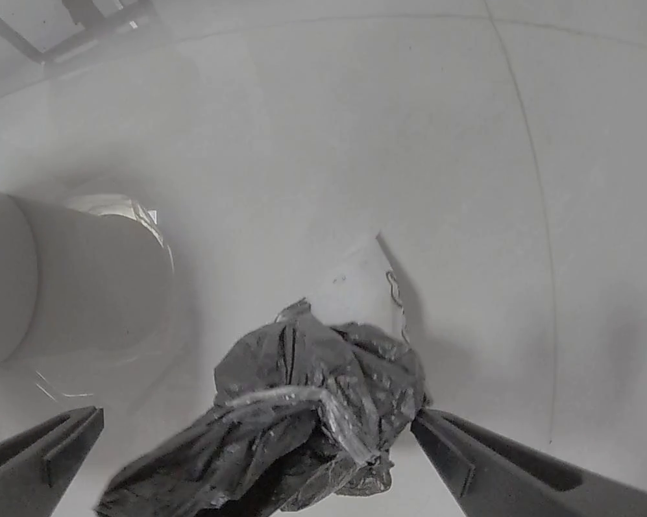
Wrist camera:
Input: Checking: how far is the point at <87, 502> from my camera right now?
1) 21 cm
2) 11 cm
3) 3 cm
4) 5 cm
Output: 1
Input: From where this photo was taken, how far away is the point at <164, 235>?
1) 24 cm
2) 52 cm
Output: 1
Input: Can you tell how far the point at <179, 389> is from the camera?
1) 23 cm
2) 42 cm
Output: 1
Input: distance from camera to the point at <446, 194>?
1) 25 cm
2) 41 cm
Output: 1
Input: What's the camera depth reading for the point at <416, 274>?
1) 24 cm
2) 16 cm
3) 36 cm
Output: 1
